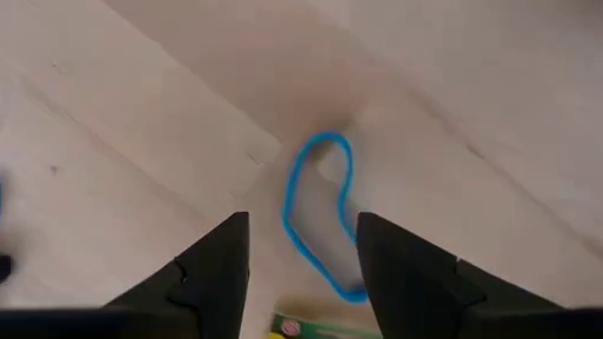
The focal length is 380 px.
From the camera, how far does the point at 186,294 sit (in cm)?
6.0

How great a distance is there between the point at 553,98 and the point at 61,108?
19.1 centimetres

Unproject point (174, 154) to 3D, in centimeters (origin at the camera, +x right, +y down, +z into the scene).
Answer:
(-5.3, -0.6, 15.4)

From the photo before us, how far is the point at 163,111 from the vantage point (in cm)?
14.9

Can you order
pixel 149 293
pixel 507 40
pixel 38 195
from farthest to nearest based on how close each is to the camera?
pixel 38 195, pixel 507 40, pixel 149 293

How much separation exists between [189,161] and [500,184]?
0.12m

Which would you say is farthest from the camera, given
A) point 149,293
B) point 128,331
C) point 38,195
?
point 38,195

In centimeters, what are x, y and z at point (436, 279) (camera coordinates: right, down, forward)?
(2.4, 1.9, 6.9)

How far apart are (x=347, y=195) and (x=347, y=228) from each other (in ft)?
0.05

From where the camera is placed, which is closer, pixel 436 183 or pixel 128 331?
pixel 128 331

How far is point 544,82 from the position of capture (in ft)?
0.47

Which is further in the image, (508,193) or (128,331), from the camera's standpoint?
(508,193)

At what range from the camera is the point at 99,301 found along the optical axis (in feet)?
0.58

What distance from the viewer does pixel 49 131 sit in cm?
15.2

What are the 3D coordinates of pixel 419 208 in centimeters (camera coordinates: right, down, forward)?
(4.7, 1.6, 15.9)

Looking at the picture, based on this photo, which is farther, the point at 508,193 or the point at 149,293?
the point at 508,193

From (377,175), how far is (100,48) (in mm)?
120

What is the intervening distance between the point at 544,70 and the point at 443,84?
0.04 metres

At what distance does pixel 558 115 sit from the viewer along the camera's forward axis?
148 millimetres

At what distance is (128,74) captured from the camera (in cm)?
14.6

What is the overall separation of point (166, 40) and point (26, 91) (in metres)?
0.06

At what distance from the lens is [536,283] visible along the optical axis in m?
0.17

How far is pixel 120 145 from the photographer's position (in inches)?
6.05
